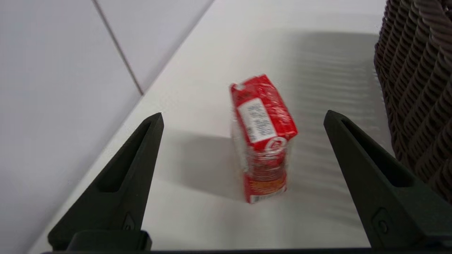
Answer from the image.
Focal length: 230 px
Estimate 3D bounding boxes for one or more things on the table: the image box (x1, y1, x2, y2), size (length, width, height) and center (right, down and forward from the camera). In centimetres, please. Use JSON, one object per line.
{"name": "red white box", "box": [230, 75, 298, 203], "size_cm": [4.9, 3.2, 9.5], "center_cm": [2.2, 1.9, 16.1]}

